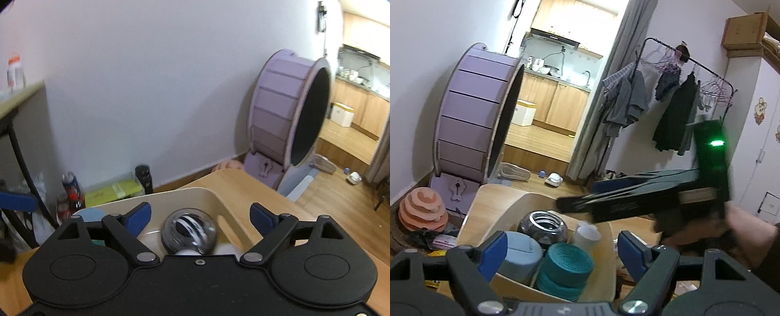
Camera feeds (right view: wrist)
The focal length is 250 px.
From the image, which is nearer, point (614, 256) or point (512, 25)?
point (614, 256)

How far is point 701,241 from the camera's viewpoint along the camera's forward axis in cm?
21.7

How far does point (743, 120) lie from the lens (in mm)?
1891

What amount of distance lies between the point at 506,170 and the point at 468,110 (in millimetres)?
913

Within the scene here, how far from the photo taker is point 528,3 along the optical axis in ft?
8.309

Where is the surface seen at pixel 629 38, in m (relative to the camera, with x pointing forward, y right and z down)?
(1.974, 0.407, -1.061)

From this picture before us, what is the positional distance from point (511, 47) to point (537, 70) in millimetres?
916

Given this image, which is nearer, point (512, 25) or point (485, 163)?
point (485, 163)

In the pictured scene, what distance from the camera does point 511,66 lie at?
1.059 metres

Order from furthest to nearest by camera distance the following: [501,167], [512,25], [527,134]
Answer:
1. [527,134]
2. [512,25]
3. [501,167]

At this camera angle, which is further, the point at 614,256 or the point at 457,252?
the point at 614,256

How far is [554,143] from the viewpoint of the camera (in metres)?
2.887

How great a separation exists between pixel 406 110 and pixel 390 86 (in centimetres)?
19.7

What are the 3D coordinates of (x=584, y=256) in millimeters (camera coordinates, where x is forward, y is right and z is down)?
(213, 1, 90)

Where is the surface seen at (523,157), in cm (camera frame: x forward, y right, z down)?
(218.3, -54.9, -1.2)

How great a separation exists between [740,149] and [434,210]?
2315mm

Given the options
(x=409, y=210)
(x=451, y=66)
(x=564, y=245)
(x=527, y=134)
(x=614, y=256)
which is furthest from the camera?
(x=527, y=134)

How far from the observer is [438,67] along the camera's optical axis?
99.8 cm

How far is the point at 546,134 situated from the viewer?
10.455 ft

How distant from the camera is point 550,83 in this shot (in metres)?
3.473

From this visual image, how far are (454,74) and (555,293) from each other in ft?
3.420

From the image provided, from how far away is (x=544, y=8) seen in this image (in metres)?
3.364

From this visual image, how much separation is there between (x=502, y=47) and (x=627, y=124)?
1442mm
